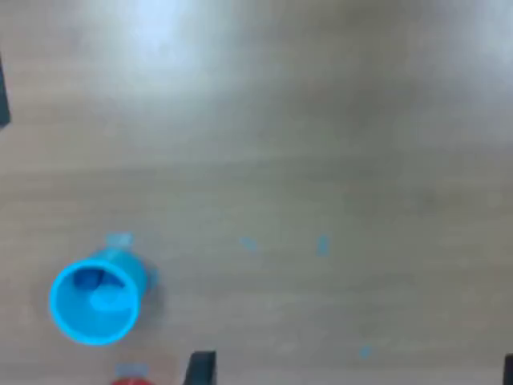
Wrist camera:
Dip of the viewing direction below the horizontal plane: 77°
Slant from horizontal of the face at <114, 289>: 1°
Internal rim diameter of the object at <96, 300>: 9.0cm
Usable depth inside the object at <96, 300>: 7.1cm
